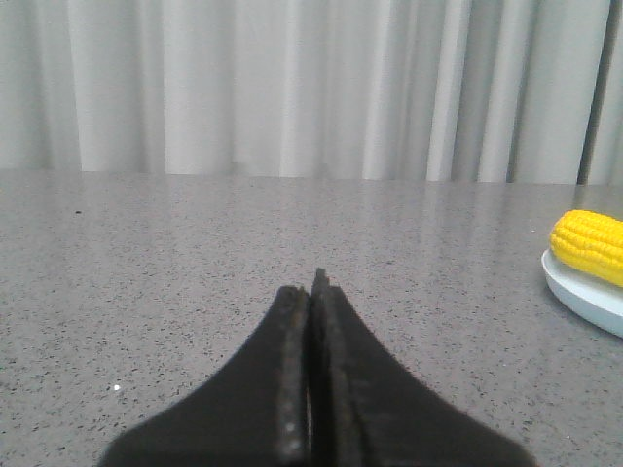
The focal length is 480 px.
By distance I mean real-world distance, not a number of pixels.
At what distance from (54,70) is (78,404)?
2.048ft

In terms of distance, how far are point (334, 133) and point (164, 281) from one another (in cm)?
45.1

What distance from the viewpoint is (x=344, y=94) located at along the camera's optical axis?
0.748 metres

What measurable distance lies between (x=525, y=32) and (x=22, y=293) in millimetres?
726

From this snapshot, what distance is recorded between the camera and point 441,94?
73.9cm

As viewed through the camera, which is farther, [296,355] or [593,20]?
[593,20]

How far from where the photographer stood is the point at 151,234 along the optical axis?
49.3cm

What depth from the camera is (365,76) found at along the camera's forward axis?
2.404ft

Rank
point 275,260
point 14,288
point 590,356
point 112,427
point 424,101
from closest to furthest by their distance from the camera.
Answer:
1. point 112,427
2. point 590,356
3. point 14,288
4. point 275,260
5. point 424,101

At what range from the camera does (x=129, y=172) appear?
767 millimetres

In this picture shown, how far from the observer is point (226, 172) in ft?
2.521

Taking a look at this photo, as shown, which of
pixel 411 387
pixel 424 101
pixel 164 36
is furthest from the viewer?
pixel 424 101

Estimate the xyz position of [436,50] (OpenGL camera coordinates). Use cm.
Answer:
(18.8, 24.5, -72.7)

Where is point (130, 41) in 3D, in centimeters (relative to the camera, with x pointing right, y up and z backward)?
(-26.9, 25.3, -71.4)

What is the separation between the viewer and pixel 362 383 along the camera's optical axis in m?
0.074

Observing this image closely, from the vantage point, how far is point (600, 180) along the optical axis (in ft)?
2.569

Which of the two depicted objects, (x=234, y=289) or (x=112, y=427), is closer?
(x=112, y=427)

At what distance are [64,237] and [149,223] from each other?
8.4 centimetres

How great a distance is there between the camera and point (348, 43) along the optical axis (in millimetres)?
727

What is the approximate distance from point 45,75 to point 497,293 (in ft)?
2.314

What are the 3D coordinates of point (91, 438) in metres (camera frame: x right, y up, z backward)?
(-0.104, -0.106, -0.226)

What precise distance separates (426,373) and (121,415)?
16.8 centimetres

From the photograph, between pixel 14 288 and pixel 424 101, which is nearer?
pixel 14 288
